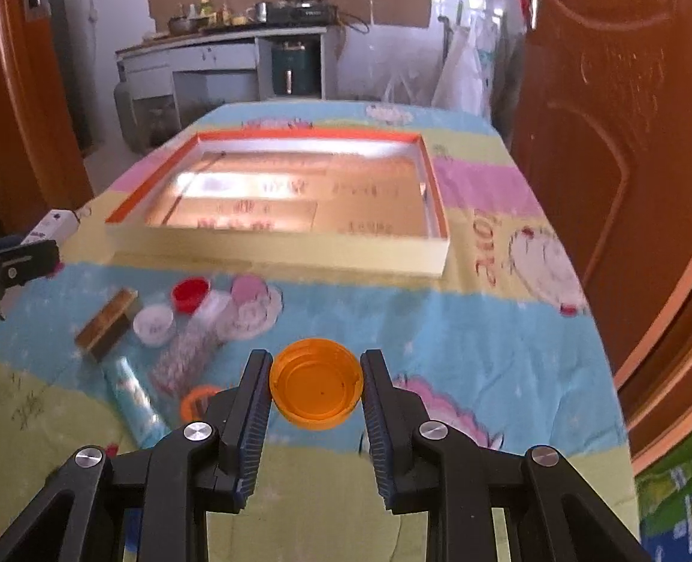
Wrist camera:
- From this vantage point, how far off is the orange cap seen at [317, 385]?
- 111mm
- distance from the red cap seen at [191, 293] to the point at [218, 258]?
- 46mm
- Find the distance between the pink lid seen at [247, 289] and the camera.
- 267mm
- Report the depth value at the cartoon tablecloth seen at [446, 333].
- 240mm
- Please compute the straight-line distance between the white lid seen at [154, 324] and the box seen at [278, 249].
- 109mm
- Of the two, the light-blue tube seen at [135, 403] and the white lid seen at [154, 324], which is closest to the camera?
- the light-blue tube
